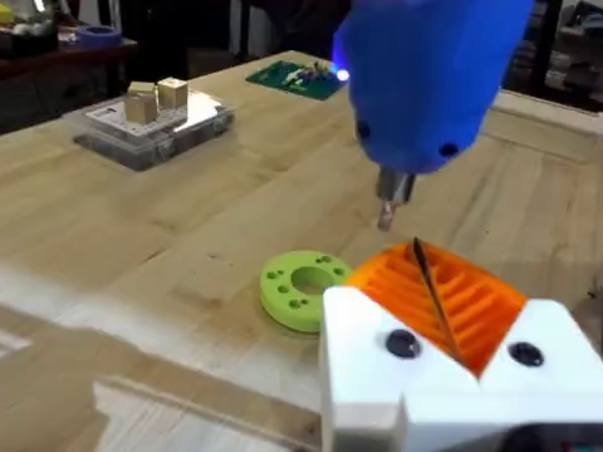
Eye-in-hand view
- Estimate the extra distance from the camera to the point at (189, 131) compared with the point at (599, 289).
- ~5.5 inches.
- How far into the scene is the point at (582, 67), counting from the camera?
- ~59.8 inches.
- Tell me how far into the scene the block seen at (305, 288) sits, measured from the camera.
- ~16.0 inches.
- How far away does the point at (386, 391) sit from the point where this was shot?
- ~3.8 inches.
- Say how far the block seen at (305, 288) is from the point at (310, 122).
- ~15.7 inches.
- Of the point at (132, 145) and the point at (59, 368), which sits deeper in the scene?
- The point at (132, 145).
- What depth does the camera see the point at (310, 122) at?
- ~29.0 inches.
